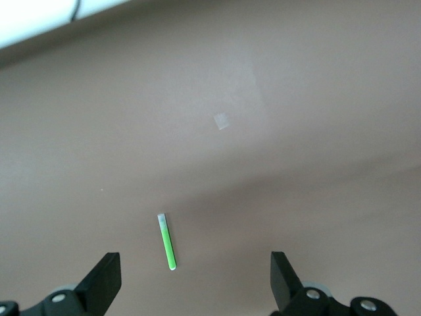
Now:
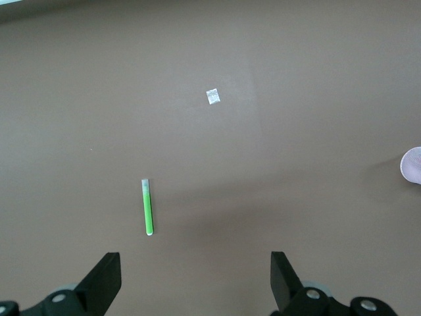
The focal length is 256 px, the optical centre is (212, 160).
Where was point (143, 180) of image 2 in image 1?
[159, 215]
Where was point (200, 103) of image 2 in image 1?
[209, 129]
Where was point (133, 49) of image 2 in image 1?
[132, 81]
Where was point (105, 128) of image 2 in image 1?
[113, 166]
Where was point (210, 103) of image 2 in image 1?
[220, 127]
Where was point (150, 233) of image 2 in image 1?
[174, 267]
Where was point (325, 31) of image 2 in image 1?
[335, 36]
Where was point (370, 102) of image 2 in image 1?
[392, 106]
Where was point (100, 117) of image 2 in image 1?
[107, 156]
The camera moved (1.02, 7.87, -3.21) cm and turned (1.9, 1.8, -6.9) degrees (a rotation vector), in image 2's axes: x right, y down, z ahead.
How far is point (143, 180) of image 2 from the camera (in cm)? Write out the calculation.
Match in image 1: (159, 215)
Lens distortion: small
Corrected for the turn = (159, 215) rotated by (-1.9, -1.8, 6.9) degrees = (143, 217)
Shift in y = 217 - 180 = 37 px
Pixels from centre = 217 - 160 = 57 px
Depth = (focal length * move down - pixels from centre * move ahead) / shift = (256 * 7.87 - 57 * (-3.21)) / 37 = (2014.72 - (-182.97)) / 37 = 2197.69 / 37 = 59.4 cm
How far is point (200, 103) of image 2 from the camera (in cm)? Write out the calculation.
Match in image 1: (209, 129)
Lens distortion: small
Corrected for the turn = (209, 129) rotated by (-1.9, -1.8, 6.9) degrees = (204, 137)
Shift in y = 137 - 103 = 34 px
Pixels from centre = 137 - 160 = -23 px
Depth = (focal length * move down - pixels from centre * move ahead) / shift = (256 * 7.87 - (-23) * (-3.21)) / 34 = (2014.72 - 73.83) / 34 = 1940.89 / 34 = 57.1 cm
